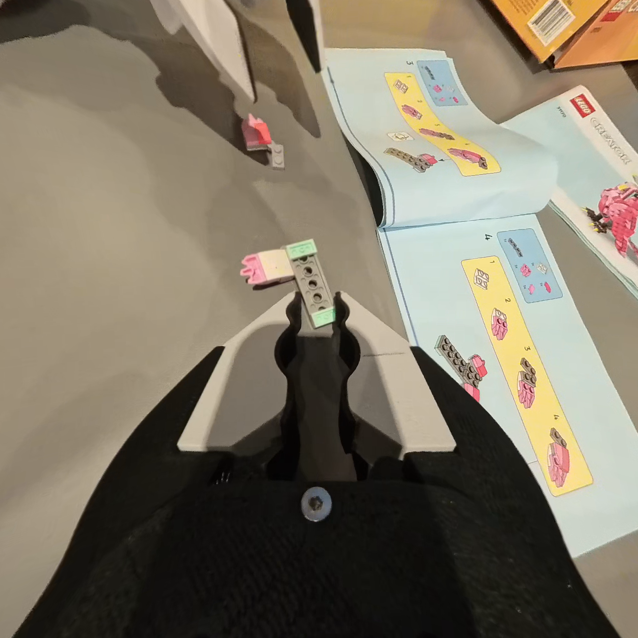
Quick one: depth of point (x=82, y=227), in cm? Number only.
15.0
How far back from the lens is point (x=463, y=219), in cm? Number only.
18.6
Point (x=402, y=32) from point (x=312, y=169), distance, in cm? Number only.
19.3
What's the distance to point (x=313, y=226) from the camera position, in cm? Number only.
17.2
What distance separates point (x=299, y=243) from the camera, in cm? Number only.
15.1
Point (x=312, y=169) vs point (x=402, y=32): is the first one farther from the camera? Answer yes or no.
No
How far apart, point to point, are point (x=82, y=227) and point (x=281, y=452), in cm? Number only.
16.4
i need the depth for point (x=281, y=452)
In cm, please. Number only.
13.0
